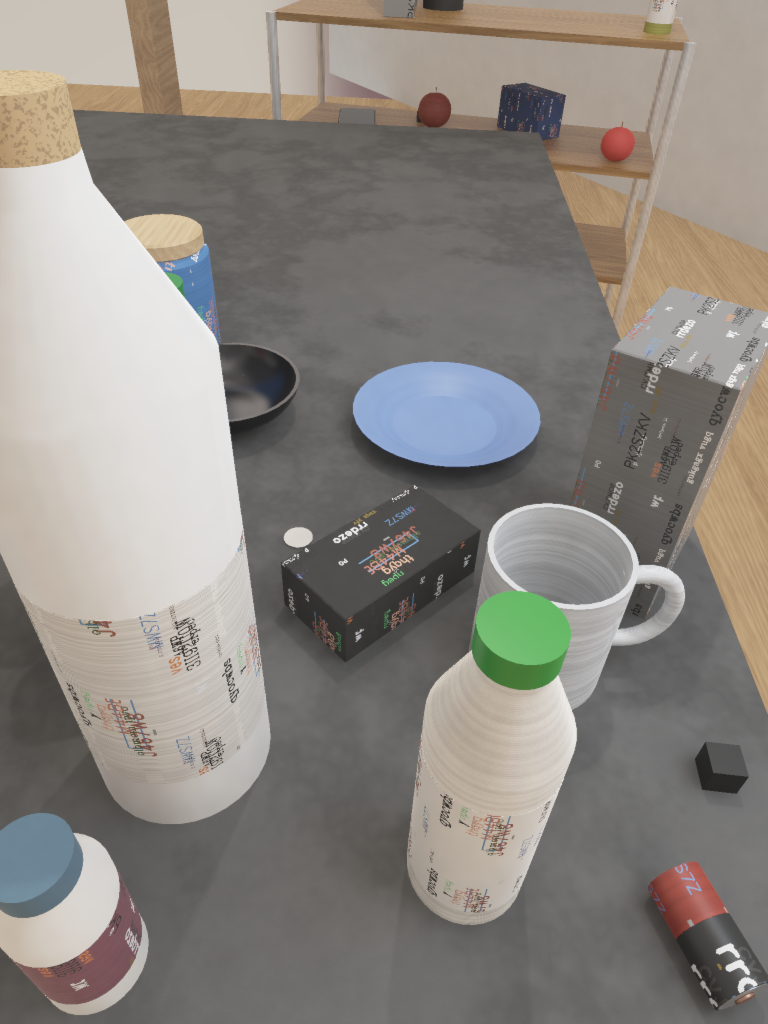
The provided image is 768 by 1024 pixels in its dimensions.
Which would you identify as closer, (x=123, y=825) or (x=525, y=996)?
(x=525, y=996)

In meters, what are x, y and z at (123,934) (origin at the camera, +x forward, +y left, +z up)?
(0.281, 0.102, -0.165)

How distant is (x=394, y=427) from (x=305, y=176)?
0.683 m

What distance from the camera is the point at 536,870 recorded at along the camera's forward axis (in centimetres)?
34.3

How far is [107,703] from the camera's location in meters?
0.286

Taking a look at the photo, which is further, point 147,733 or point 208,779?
point 208,779

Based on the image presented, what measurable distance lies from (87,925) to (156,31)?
332.8cm

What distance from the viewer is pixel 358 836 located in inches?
13.88

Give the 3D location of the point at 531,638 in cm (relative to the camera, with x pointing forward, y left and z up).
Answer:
(22.4, -4.6, -3.9)

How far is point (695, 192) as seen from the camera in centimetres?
277.1

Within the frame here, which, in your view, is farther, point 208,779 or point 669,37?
point 669,37

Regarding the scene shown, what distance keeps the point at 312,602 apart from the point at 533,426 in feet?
0.862

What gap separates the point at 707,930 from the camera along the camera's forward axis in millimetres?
303

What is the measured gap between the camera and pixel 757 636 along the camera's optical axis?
1270 mm

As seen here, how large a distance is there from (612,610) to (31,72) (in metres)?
0.311

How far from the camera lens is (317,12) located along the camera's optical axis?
49.80 inches

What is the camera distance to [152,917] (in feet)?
1.058
